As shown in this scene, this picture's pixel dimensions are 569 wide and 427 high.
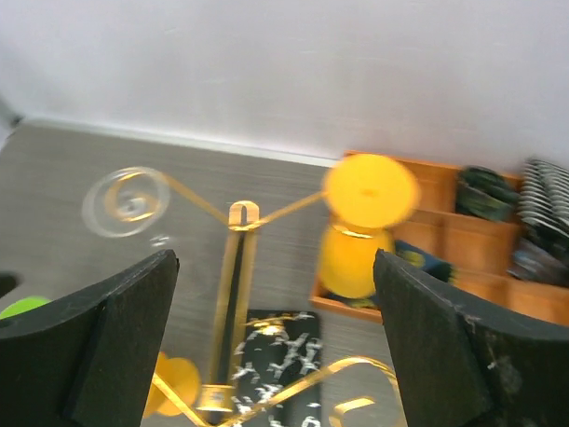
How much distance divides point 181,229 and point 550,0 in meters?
0.565

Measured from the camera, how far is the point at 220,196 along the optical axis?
649 millimetres

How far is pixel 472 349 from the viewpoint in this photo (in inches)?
2.94

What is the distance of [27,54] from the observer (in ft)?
2.037

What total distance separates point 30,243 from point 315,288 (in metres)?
0.514

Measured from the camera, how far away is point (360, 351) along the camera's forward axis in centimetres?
51.1

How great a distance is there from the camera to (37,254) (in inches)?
24.67

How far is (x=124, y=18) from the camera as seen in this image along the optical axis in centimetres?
50.7

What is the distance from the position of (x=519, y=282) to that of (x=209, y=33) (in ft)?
1.758

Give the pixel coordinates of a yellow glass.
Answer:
(357, 238)

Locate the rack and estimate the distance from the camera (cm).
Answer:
(233, 295), 28.6 cm

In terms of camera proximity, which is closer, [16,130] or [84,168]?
[84,168]

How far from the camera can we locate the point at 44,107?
75.7 centimetres

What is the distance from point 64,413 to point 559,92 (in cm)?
56.5

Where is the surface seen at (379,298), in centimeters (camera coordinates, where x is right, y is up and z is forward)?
(3.7, -3.3, 14.1)

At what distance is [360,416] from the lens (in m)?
0.474

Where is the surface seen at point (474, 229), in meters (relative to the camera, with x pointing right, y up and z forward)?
(0.289, -0.025, 0.557)

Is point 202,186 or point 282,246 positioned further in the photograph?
point 202,186

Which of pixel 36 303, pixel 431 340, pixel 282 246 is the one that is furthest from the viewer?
pixel 282 246
